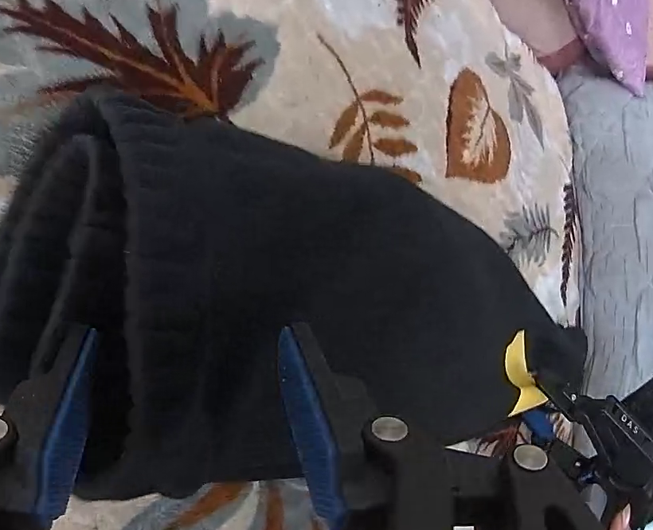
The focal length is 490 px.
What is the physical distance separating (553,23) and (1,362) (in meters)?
0.724

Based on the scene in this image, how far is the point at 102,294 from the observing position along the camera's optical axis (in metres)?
0.113

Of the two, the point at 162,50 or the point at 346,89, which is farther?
the point at 346,89

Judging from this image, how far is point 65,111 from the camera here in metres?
0.137

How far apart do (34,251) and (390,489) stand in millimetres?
108

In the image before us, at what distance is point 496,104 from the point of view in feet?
1.541

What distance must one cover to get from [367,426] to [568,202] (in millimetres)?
647

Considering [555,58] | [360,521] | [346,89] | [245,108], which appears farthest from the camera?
[555,58]

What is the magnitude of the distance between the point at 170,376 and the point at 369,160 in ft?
0.659

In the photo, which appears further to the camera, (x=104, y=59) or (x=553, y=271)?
(x=553, y=271)

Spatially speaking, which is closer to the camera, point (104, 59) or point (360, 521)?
point (360, 521)

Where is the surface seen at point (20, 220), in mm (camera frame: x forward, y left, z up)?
(122, 88, 12)

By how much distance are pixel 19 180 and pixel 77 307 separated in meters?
0.052

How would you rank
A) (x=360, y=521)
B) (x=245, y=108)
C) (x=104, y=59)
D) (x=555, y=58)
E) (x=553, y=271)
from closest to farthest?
(x=360, y=521), (x=104, y=59), (x=245, y=108), (x=553, y=271), (x=555, y=58)

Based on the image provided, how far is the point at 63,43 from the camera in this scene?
0.143 meters

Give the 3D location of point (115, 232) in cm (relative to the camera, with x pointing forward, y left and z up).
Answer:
(11.7, 5.3, 0.8)

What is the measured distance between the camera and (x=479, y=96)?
43.4 cm

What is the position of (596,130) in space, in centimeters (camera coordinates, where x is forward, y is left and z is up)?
(63.9, -41.8, 17.7)

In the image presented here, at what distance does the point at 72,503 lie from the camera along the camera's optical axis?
132 millimetres

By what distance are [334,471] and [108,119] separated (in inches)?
4.19

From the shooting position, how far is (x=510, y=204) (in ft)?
1.457

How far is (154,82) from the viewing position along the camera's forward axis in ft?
0.567

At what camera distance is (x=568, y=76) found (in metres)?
0.672
